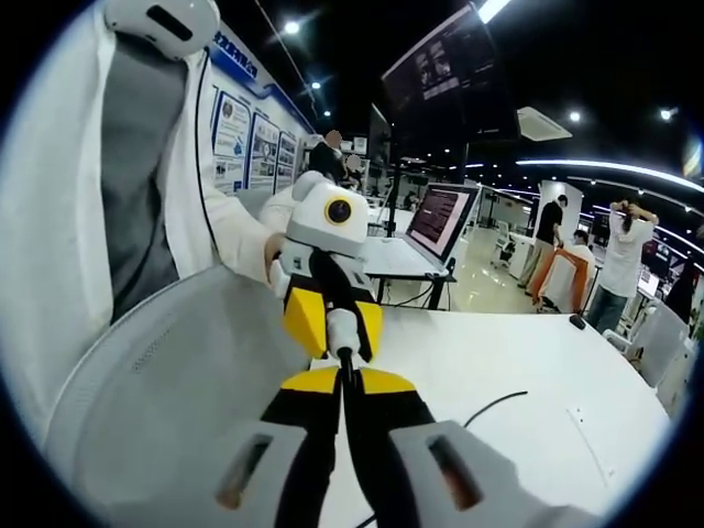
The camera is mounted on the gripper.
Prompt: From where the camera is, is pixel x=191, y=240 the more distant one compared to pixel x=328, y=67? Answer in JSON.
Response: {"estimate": false}

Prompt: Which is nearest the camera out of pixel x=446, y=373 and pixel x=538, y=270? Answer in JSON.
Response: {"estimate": "pixel x=446, y=373"}

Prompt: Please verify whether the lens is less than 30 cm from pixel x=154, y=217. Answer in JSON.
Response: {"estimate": true}

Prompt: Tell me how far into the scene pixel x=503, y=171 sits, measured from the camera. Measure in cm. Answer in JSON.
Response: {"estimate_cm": 417.4}

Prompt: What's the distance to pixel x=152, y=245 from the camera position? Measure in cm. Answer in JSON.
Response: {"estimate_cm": 17.9}

